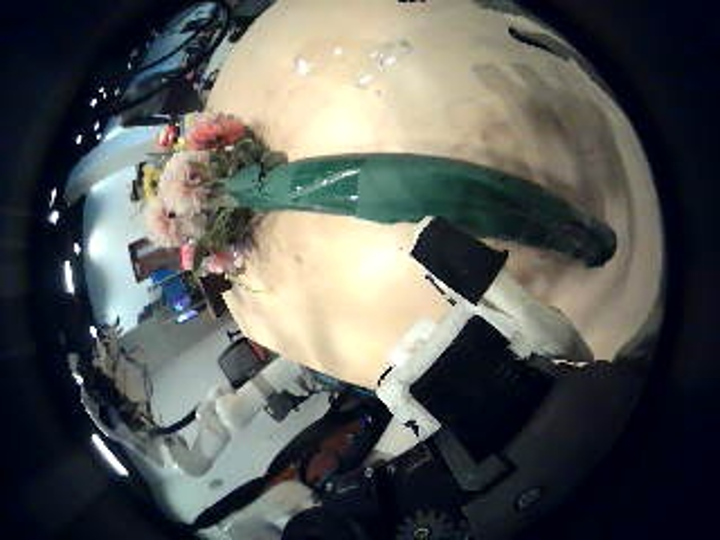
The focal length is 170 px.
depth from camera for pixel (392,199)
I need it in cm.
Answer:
7.4 centimeters.
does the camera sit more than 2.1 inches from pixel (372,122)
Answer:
Yes.
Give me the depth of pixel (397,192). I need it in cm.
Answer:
7.1 centimeters.
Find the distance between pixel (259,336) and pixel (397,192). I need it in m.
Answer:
0.603 meters.
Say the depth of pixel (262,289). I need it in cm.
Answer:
30.5 centimeters.
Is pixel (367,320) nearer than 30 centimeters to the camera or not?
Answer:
Yes.
